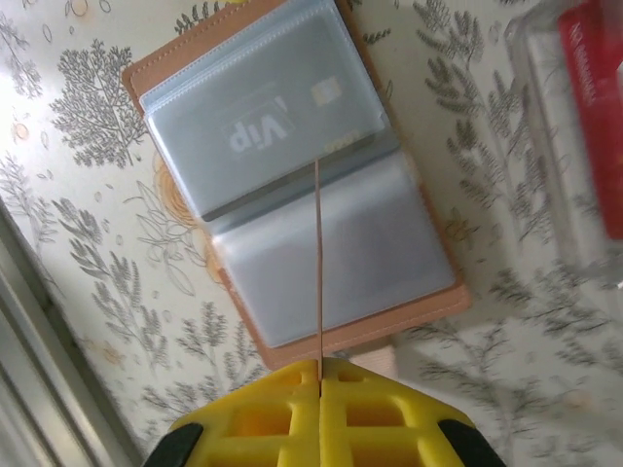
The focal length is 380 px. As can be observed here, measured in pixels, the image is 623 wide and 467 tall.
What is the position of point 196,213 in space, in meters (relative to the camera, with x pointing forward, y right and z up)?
(0.173, -0.054, 0.009)

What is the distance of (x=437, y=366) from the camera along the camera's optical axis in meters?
0.181

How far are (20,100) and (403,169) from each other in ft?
0.646

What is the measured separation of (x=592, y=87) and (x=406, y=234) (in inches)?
3.42

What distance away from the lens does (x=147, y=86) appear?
0.171 metres

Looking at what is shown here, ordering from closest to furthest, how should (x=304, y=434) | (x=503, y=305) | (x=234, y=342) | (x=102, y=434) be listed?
(x=304, y=434) → (x=503, y=305) → (x=234, y=342) → (x=102, y=434)

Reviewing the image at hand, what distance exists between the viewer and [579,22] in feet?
0.437

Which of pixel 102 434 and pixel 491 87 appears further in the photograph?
pixel 102 434

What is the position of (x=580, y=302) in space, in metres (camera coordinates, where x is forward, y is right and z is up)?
(0.161, 0.114, -0.030)

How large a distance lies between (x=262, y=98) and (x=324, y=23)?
0.123 ft

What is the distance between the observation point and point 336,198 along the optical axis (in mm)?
161

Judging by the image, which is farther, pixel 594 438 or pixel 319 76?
pixel 594 438

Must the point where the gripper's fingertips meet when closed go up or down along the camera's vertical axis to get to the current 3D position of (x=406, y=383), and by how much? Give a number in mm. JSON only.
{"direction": "down", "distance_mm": 39}

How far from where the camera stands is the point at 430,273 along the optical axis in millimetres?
161

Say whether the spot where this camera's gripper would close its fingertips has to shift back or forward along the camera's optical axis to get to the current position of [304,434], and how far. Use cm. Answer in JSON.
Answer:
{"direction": "back", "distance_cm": 3.4}

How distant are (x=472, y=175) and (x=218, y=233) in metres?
0.115

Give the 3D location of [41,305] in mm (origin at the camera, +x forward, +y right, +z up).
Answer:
(223, -162, -43)

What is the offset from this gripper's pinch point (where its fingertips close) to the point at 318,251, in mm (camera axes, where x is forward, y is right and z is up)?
(72, 1, 28)

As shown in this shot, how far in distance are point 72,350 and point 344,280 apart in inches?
6.92

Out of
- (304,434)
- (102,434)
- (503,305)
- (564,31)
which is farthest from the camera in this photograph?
(102,434)

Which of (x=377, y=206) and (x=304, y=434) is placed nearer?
(x=304, y=434)

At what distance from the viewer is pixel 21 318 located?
0.224m

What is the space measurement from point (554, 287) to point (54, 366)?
0.901ft

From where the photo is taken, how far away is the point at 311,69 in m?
0.150

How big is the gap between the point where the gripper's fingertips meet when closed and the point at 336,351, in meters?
0.096

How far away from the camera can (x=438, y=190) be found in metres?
0.163

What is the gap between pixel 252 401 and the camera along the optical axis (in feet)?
0.232
